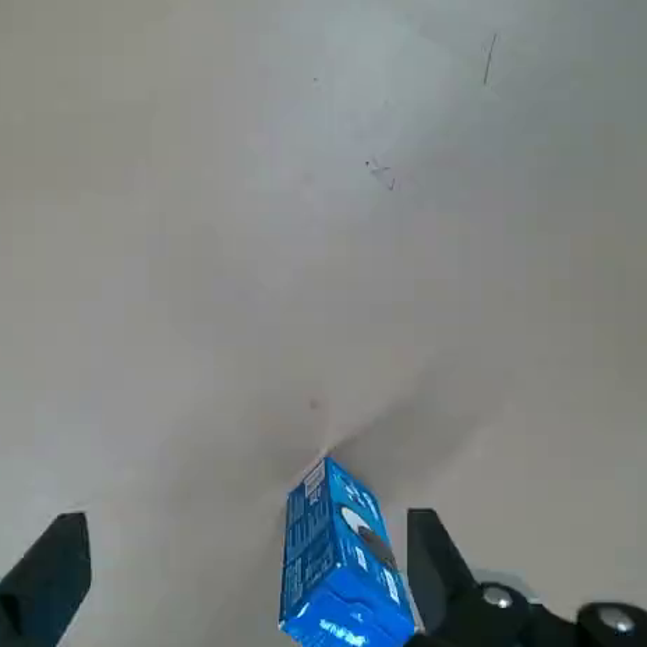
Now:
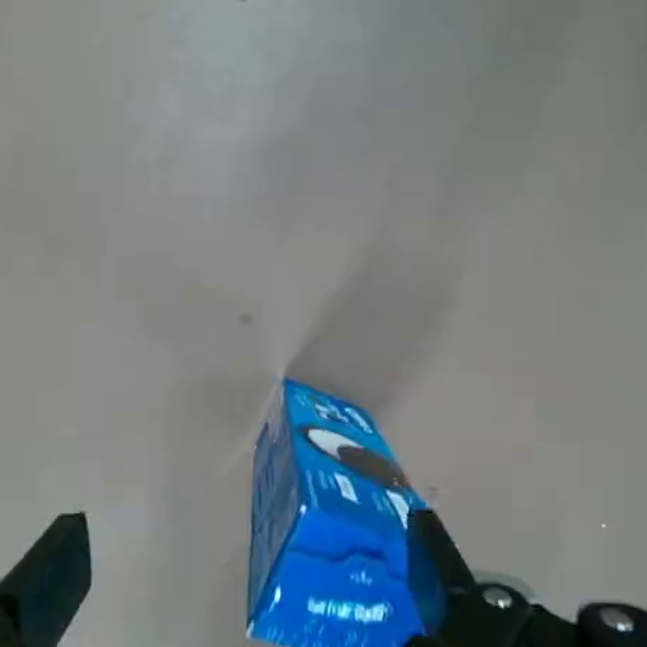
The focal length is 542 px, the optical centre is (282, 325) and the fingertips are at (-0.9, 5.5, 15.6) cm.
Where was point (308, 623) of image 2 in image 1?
[317, 633]
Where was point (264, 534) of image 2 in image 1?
[296, 568]
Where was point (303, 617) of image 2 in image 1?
[315, 628]
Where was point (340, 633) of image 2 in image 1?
[332, 646]
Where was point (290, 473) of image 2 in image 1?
[327, 535]
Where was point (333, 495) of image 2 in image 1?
[354, 561]
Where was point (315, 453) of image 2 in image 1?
[345, 527]
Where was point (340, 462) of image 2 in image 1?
[359, 538]
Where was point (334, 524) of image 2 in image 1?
[352, 580]
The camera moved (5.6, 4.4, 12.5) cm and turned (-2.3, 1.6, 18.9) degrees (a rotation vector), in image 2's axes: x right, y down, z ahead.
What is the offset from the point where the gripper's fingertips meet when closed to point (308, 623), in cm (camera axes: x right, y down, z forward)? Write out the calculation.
Match in image 1: (317, 633)
Lens distortion: small
Without the rotation = (317, 633) rotated by (2.3, -1.6, -18.9) degrees = (393, 580)
Parallax in x = 393 - 308 = 85 px
Pixels from centre = 393 - 282 = 111 px
Depth = (focal length · move right - pixels from centre · move ahead) / parallax = (542 · 5.6 - 111 · 12.5) / 85 = (3035.2 - 1387.5) / 85 = 1647.7 / 85 = 19.4 cm
Right of the camera ≈ 1.0 cm
Down from the camera ≈ 10.8 cm
From the fingertips = (right, down, depth) - fingertips = (1.0, 10.8, 19.4) - (-0.9, 5.5, 15.6) = (1.9, 5.3, 3.8) cm
Between the fingers? no
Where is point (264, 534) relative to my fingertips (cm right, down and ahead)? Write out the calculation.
Match in image 1: (296, 568)
Lens distortion: small
Without the rotation = (296, 568) rotated by (2.3, -1.6, -18.9) degrees = (354, 527)
Parallax in x = 354 - 264 = 90 px
Pixels from centre = 354 - 282 = 72 px
Depth = (focal length · move right - pixels from centre · move ahead) / parallax = (542 · 5.6 - 72 · 12.5) / 90 = (3035.2 - 900) / 90 = 2135.2 / 90 = 23.7 cm
Right of the camera = (x - centre x) · depth / focal length = (264 - 282) · 23.7 / 542 = -0.8 cm
Down from the camera = (y - centre y) · depth / focal length = (534 - 325) · 23.7 / 542 = 9.1 cm
From the fingertips = (right, down, depth) - fingertips = (-0.8, 9.1, 23.7) - (-0.9, 5.5, 15.6) = (0.1, 3.6, 8.1) cm
Between the fingers? no
